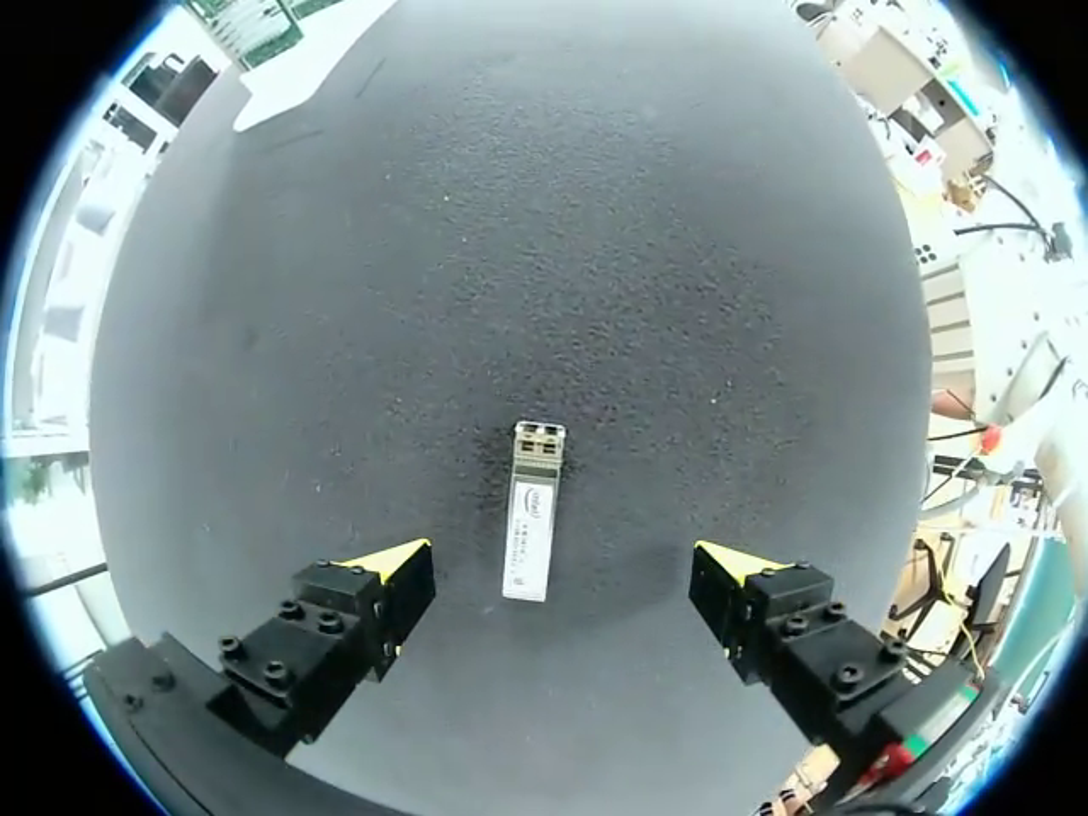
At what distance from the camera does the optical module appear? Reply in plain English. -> Approximately 9.9 centimetres.
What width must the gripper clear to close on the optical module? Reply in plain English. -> I'd put it at 1.3 centimetres.
